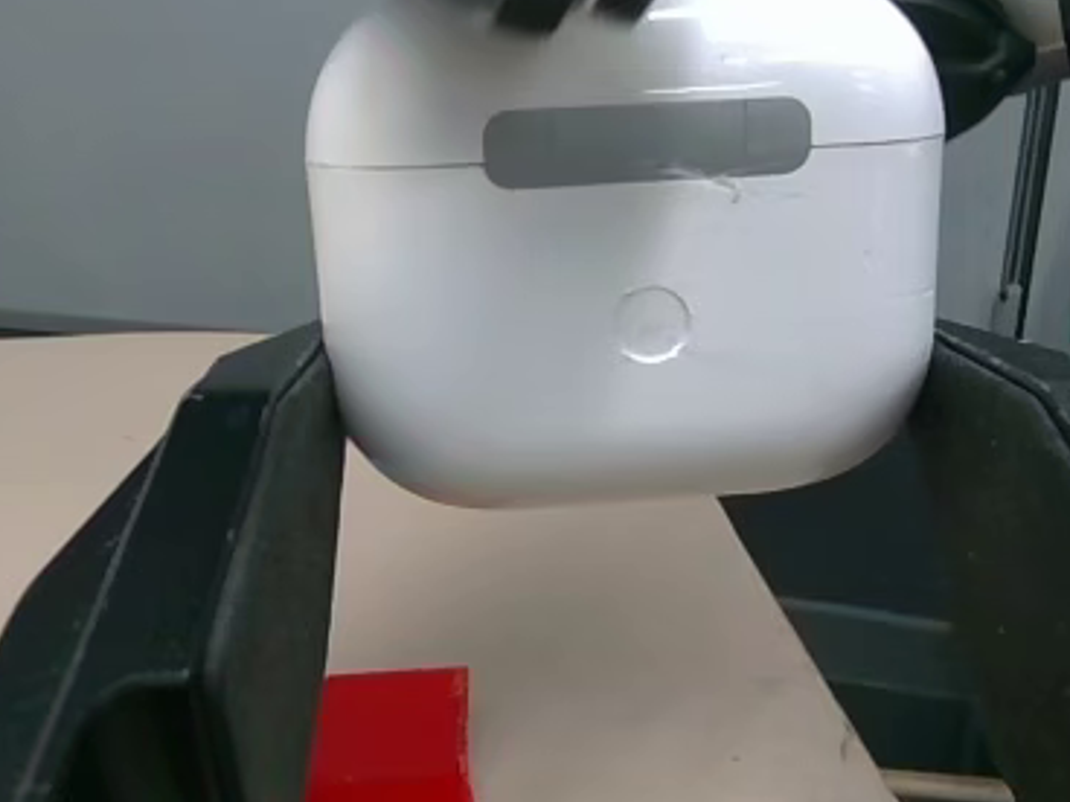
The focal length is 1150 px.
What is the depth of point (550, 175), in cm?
8.8
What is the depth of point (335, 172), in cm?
8.9
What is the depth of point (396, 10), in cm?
8.7
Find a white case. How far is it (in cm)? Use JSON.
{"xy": [556, 323], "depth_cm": 9.1}
